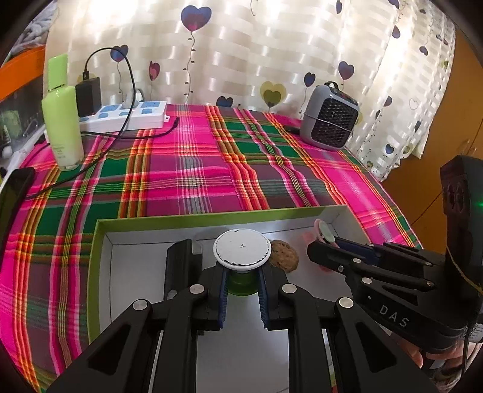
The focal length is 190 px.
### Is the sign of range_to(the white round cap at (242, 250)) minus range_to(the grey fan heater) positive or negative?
Negative

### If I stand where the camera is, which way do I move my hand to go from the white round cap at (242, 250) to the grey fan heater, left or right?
Right

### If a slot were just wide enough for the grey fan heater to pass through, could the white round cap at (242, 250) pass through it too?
Yes

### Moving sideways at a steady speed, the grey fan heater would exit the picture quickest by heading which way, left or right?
Right

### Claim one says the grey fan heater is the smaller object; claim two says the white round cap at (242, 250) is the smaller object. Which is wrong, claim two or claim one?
Claim one

